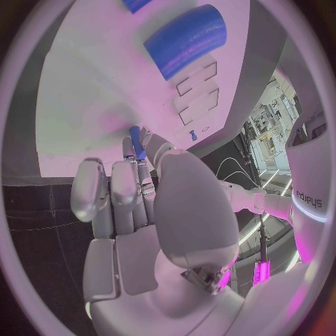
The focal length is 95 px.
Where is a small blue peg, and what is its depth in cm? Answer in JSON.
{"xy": [136, 142], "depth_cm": 12.9}
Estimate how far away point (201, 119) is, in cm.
19.9
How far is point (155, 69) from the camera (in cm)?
7.9
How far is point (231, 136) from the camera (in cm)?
50.1
